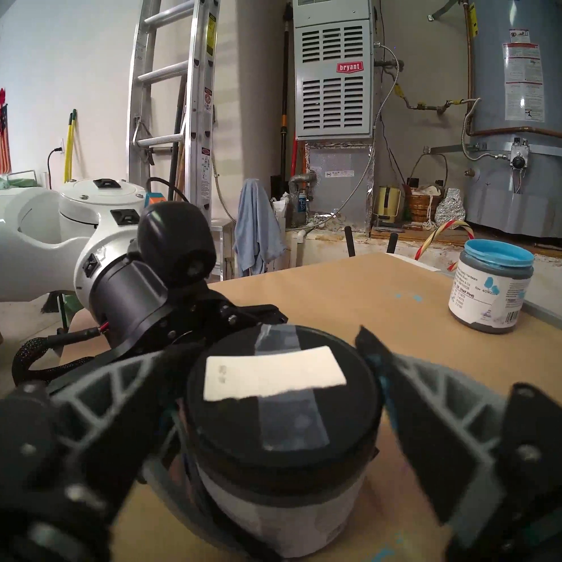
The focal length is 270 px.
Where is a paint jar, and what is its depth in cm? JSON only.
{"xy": [493, 274], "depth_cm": 23.1}
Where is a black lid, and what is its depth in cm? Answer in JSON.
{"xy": [224, 428], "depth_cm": 6.9}
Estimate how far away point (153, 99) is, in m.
1.41
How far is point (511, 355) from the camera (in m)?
0.21
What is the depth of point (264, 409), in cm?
7.4
